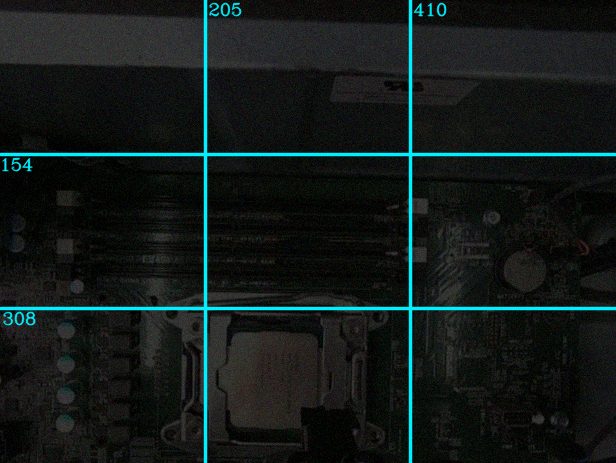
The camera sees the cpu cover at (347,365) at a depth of 202 mm.
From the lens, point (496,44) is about 63 mm away.
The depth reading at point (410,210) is 196 mm.
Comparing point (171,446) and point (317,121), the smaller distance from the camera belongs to point (317,121).
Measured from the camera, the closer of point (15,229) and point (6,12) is point (6,12).
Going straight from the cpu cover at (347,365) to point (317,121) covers 118 mm.
